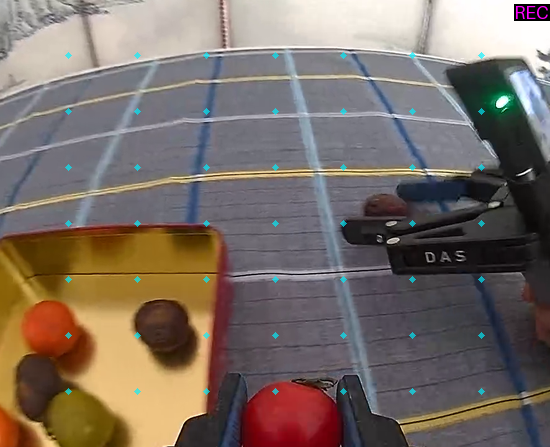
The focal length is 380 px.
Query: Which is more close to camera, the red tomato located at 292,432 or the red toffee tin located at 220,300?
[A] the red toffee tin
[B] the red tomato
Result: B
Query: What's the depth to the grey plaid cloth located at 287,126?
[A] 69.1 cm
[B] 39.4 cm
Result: B
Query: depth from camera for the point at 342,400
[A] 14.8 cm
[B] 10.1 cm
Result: B
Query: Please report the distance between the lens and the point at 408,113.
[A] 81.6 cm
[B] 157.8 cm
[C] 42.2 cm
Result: C
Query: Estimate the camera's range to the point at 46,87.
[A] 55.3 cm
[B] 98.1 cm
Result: A
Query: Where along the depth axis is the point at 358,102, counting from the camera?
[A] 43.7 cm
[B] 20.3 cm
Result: A
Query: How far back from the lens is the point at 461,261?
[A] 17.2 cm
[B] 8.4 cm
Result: A
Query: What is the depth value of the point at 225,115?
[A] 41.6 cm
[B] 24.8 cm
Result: A
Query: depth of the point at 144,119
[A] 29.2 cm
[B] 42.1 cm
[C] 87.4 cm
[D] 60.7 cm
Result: B
